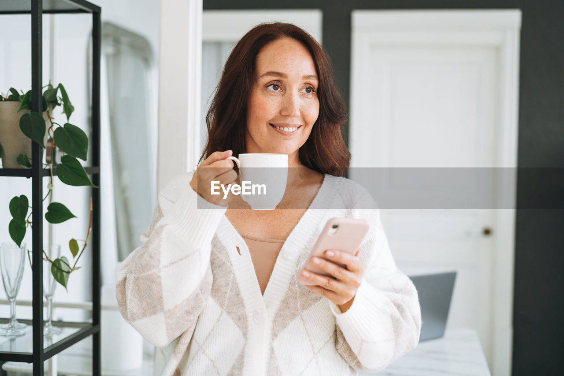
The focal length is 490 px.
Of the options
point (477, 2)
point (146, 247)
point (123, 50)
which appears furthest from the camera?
point (477, 2)

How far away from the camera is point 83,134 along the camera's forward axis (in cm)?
120

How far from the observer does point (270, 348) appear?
1.01m

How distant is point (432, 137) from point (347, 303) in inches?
102

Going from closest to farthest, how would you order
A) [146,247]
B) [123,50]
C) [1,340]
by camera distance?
1. [146,247]
2. [1,340]
3. [123,50]

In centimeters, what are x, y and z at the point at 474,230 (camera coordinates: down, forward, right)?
(29, 330, 129)

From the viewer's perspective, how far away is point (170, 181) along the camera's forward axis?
1.13 metres

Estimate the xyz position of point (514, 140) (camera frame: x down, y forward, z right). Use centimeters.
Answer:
(-30, 317, 149)

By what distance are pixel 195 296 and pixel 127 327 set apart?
614 millimetres

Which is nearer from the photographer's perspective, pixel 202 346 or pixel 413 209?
pixel 202 346

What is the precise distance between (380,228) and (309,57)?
422 millimetres

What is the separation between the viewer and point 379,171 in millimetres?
3365

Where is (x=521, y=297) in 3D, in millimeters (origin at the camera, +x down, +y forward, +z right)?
(708, 3199, 1552)

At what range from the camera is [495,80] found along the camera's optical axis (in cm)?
326

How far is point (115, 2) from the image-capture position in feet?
5.40

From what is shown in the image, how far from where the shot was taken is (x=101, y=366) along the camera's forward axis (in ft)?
4.96

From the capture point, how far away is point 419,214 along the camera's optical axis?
3350 mm

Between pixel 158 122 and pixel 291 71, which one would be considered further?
pixel 158 122

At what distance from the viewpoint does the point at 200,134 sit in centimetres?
143

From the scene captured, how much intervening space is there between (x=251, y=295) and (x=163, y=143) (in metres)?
0.56

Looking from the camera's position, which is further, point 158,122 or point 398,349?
point 158,122

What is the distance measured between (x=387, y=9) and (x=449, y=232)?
1.53 meters

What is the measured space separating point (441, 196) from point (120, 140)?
2241mm
